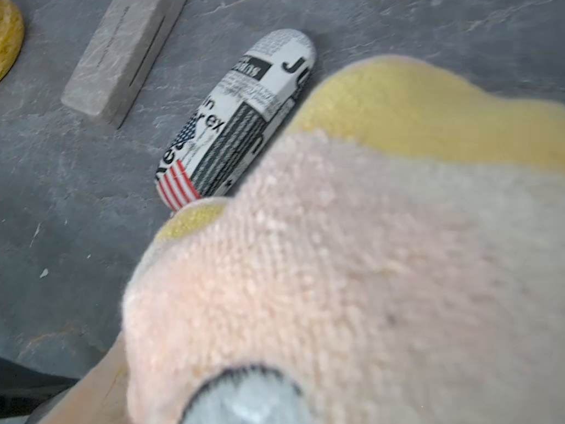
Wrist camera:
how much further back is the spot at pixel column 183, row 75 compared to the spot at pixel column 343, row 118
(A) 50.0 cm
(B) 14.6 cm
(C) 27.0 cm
C

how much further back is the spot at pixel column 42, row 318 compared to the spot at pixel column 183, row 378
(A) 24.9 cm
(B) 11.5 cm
A

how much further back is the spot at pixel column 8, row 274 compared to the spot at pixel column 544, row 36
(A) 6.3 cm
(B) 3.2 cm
A

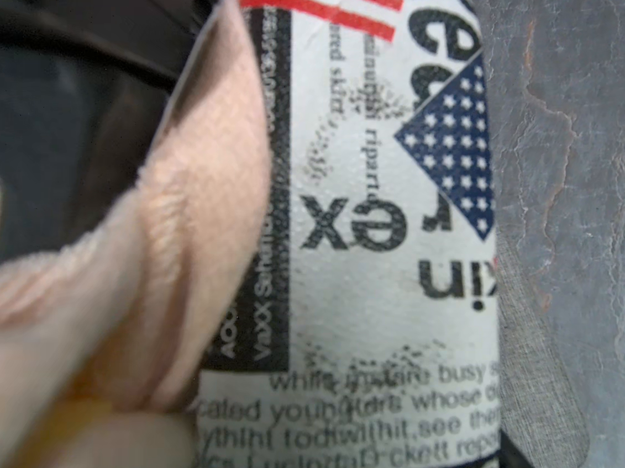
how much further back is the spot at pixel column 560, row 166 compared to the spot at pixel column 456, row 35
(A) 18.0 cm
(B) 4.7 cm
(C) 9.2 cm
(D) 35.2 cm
A

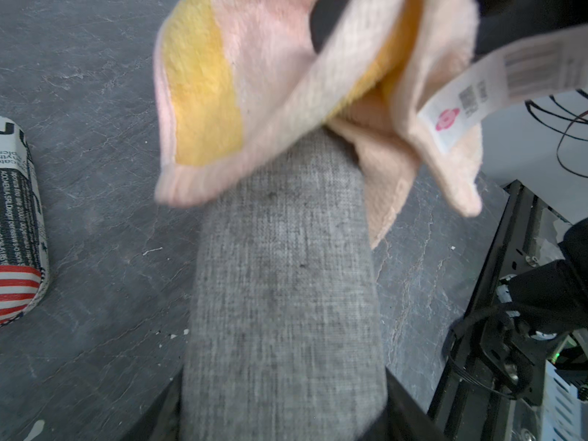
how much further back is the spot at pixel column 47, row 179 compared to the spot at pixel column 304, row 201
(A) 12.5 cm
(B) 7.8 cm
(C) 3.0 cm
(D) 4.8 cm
A

